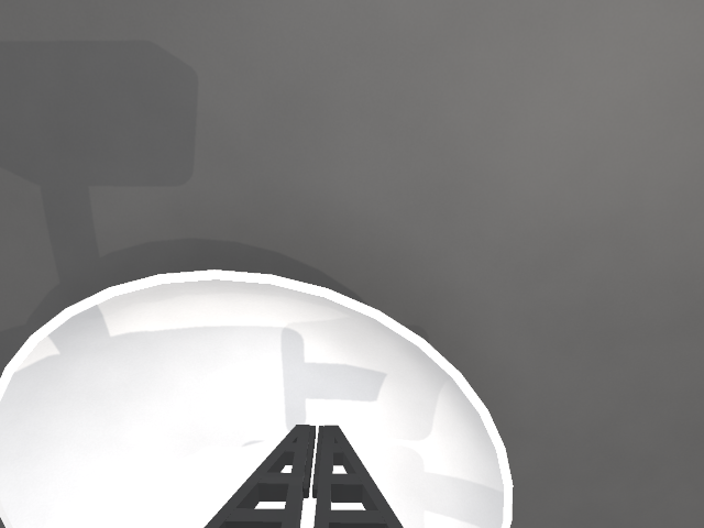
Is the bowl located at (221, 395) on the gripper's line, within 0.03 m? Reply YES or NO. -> NO
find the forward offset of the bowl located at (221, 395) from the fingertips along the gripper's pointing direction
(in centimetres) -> 4.6 cm
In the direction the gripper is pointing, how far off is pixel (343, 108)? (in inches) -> 2.0 in
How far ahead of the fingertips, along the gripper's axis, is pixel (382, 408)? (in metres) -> 0.042 m
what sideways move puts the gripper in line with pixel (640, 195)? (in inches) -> right by 4.5 in
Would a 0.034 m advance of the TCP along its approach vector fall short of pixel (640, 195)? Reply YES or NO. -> YES
